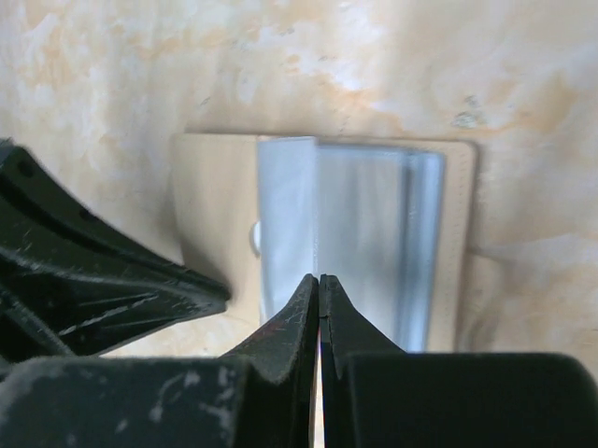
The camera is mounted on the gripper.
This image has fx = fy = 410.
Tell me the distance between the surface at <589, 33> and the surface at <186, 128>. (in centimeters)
About 19.2 cm.
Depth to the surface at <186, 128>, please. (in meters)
About 0.233 m.
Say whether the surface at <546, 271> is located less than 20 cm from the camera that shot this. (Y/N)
Y.
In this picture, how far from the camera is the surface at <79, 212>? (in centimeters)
About 20.1 cm.
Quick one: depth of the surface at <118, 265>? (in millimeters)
About 197 mm.
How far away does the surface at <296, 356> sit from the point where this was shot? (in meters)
About 0.076 m.
